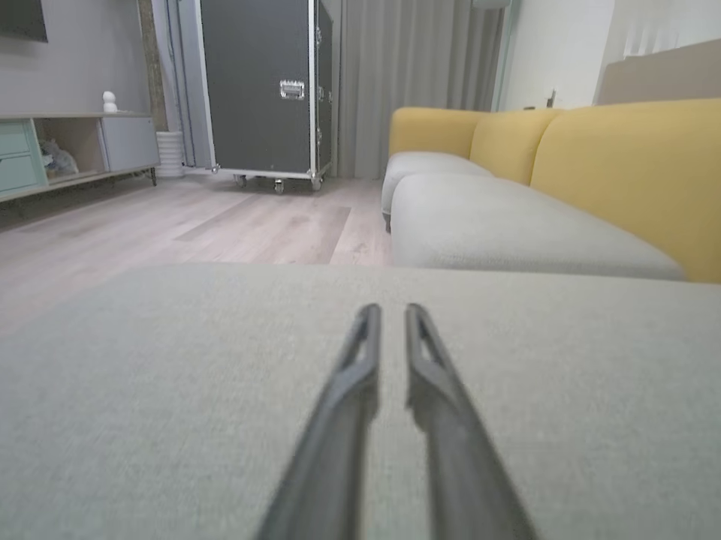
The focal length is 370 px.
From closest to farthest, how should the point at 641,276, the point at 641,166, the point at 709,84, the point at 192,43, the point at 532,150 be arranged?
the point at 641,276
the point at 641,166
the point at 709,84
the point at 532,150
the point at 192,43

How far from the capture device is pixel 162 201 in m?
2.375

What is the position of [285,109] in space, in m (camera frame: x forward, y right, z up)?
(2.494, -0.487, 1.056)

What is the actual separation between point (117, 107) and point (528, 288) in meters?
3.321

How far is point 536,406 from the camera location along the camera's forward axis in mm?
236

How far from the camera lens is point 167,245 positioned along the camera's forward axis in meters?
1.628

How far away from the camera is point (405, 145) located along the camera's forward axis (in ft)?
9.086

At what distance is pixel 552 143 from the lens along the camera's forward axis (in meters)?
1.432

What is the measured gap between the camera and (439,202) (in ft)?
3.235

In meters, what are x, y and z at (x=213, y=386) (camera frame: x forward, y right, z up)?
(0.256, -0.100, -0.080)

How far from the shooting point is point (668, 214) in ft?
2.551

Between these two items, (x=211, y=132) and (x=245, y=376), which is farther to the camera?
(x=211, y=132)

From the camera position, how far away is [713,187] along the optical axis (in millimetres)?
668

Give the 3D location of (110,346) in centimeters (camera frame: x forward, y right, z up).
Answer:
(30.7, -20.3, -6.2)

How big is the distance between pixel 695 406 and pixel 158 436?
1.174ft

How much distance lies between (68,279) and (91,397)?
1.318m

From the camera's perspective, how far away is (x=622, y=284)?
0.450 metres

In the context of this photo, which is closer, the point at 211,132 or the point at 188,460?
the point at 188,460

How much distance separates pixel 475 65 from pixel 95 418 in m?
3.837

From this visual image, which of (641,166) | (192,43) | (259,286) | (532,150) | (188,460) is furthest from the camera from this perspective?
(192,43)

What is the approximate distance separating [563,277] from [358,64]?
3.470 m

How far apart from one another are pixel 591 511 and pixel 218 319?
31.0cm

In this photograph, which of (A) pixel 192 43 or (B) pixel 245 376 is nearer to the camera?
(B) pixel 245 376
